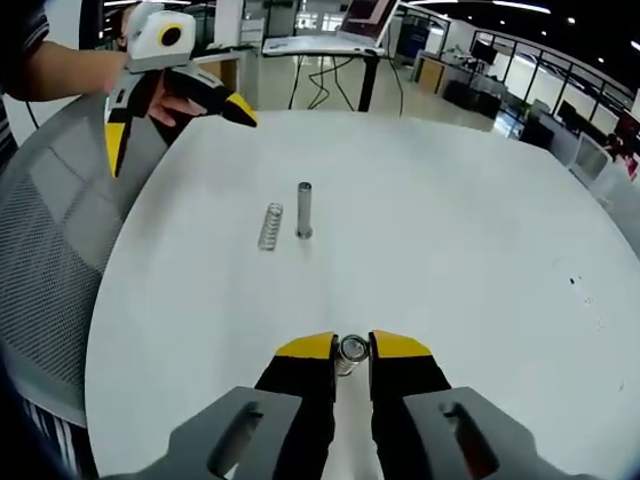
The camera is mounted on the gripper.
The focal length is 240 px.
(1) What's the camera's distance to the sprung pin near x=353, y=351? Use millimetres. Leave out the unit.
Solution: 116
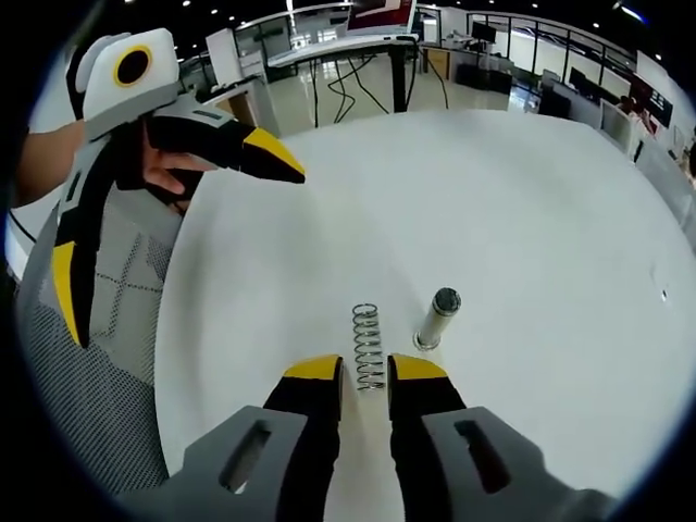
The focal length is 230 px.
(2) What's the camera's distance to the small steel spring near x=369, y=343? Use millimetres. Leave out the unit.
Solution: 131
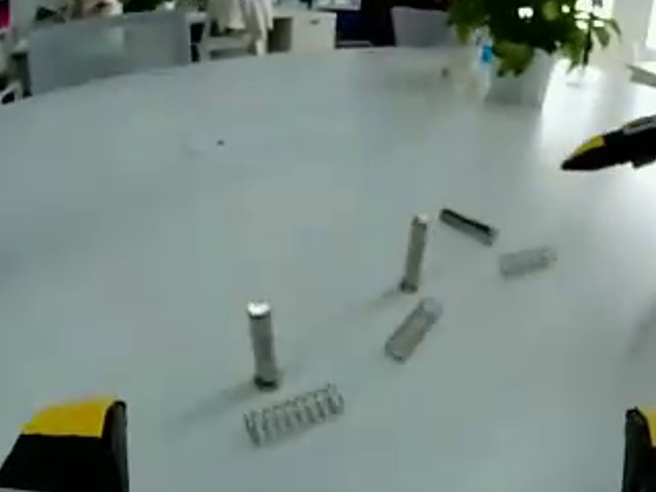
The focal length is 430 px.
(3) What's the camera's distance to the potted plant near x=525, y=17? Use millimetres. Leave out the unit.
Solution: 728
